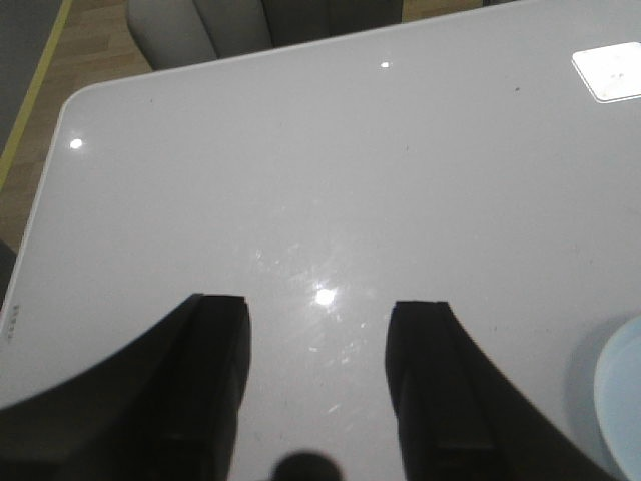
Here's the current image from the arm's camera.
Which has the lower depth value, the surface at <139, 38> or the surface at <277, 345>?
the surface at <277, 345>
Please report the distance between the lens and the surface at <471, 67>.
approx. 64.9 cm
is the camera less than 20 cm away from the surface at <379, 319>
no
